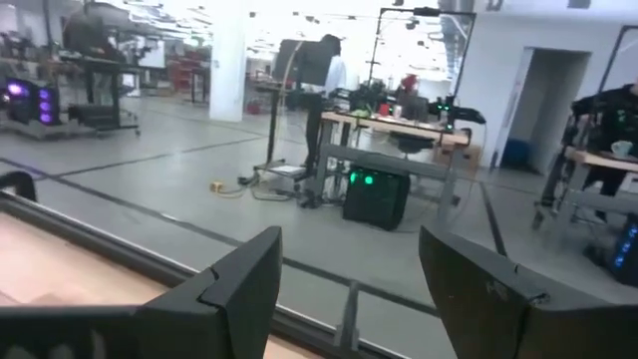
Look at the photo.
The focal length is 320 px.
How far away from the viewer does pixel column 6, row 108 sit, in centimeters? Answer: 356.6 centimeters
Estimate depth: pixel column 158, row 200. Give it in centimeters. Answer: 256.4 centimeters
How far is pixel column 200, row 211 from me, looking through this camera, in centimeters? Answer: 249.6 centimeters
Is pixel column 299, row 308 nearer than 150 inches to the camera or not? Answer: yep
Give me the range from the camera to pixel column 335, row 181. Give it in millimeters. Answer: 3037 millimeters
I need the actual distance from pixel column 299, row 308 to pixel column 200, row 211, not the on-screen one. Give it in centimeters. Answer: 127.0 centimeters
